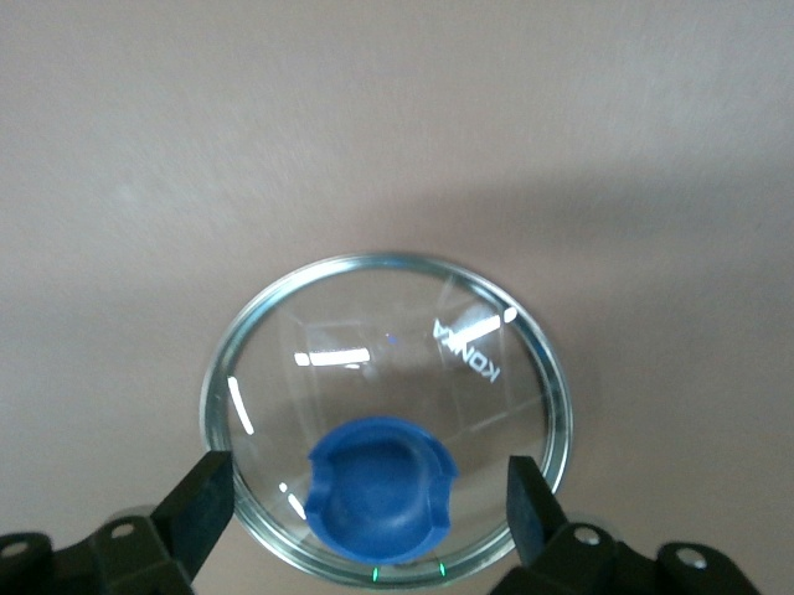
how wide would u say the blue knob at column 379, row 485 is
(Unit: millimetres) No need to be exact.

Best guess: 52 millimetres.

Which one is closer to the lens, the lid at column 386, row 360 or the blue knob at column 379, row 485, in this image?

The blue knob is closer to the camera.

